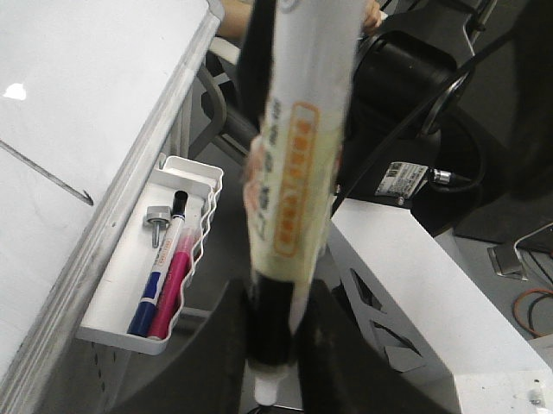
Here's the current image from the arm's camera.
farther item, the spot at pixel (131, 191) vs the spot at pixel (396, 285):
spot at pixel (396, 285)
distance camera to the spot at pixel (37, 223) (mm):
219
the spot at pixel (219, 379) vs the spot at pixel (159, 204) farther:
spot at pixel (159, 204)
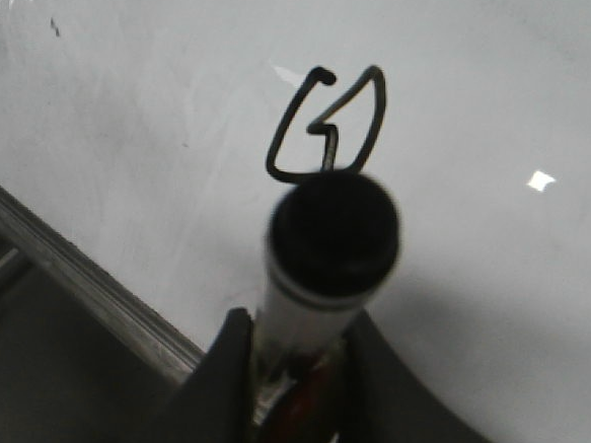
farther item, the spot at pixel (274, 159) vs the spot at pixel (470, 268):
spot at pixel (274, 159)
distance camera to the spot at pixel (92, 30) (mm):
193
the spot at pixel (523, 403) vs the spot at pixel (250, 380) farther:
spot at pixel (523, 403)
